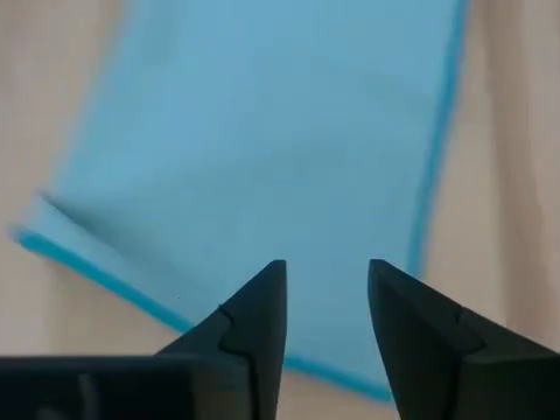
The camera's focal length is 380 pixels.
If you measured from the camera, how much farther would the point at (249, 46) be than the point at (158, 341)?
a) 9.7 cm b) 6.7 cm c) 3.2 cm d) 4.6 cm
c) 3.2 cm

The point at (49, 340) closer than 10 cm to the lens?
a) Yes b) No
b) No

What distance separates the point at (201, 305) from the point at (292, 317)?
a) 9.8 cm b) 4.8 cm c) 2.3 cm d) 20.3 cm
b) 4.8 cm

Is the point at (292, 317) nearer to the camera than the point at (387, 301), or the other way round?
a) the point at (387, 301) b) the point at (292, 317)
a) the point at (387, 301)

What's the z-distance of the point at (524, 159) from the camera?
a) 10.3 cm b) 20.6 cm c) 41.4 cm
b) 20.6 cm

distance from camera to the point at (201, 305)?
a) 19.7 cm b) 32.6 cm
a) 19.7 cm

